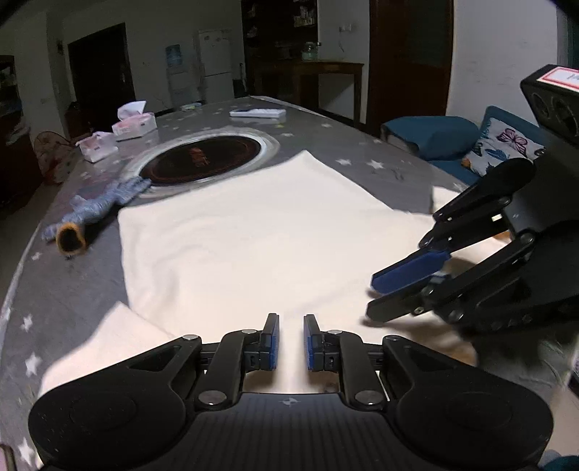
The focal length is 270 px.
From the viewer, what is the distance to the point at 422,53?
153.2 centimetres

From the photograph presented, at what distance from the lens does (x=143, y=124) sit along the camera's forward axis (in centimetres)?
62.0

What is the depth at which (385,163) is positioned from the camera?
1.315 ft

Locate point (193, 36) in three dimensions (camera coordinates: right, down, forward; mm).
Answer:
(-1612, -3599, 3116)

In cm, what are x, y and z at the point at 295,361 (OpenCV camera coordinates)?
(0.2, 6.7, 16.0)

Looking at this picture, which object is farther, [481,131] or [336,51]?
[336,51]

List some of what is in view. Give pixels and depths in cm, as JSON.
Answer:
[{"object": "round inset plate", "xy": [203, 159], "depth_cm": 44.7}, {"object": "table", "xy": [344, 145], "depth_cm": 45.9}, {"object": "shirt", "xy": [253, 246], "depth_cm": 24.6}, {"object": "remote", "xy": [257, 113], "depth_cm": 63.2}]

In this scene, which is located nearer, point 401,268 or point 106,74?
point 401,268

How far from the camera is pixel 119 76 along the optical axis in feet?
9.94

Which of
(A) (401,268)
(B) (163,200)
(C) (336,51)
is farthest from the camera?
(C) (336,51)

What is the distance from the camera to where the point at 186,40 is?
315.8 centimetres

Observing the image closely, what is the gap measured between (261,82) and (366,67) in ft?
3.44

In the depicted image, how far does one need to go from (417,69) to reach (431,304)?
239.0 cm

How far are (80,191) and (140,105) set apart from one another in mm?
378

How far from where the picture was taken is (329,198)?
304 mm

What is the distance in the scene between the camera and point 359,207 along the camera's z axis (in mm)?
287

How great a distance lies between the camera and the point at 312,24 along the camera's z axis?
2.31 m

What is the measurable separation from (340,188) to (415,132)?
1028 mm
